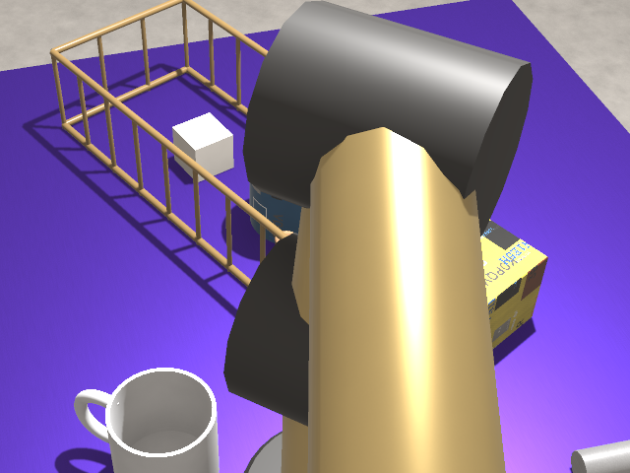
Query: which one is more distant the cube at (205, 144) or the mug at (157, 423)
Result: The cube
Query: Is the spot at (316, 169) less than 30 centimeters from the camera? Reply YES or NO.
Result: NO
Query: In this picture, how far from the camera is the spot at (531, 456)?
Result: 82.0 centimeters
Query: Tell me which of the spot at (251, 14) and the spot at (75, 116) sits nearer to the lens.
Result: The spot at (75, 116)
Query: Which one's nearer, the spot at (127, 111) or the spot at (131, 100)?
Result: The spot at (127, 111)
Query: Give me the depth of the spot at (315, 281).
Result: 47.9 centimeters
